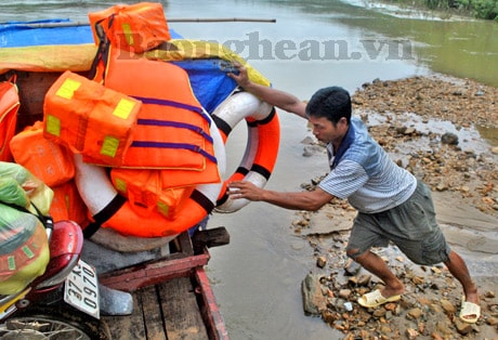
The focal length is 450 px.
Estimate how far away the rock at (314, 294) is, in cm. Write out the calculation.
Opposite edges: (311, 273), (315, 315)
Physical span ≈ 33.2 cm
Apparent span = √((315 − 311)² + (315 − 273)²) = 42 px
Distance from the camera = focal length × physical span ÷ apparent span = 450 × 33.2 ÷ 42 = 355.7 cm
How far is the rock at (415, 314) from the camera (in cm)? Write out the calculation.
Opposite edges: (407, 314), (422, 314)
Physical span ≈ 11.3 cm
Apparent span = 422 − 407 = 15 px
Distance from the camera = focal length × physical span ÷ apparent span = 450 × 11.3 ÷ 15 = 339.0 cm
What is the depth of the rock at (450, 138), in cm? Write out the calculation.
Opposite edges: (440, 138), (458, 138)
Physical span ≈ 24.7 cm
Apparent span = 458 − 440 = 18 px
Distance from the camera = focal length × physical span ÷ apparent span = 450 × 24.7 ÷ 18 = 617.5 cm
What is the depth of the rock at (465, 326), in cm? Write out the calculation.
Opposite edges: (453, 319), (474, 328)
Physical span ≈ 15.9 cm
Apparent span = √((474 − 453)² + (328 − 319)²) = 23 px
Distance from the camera = focal length × physical span ÷ apparent span = 450 × 15.9 ÷ 23 = 311.1 cm
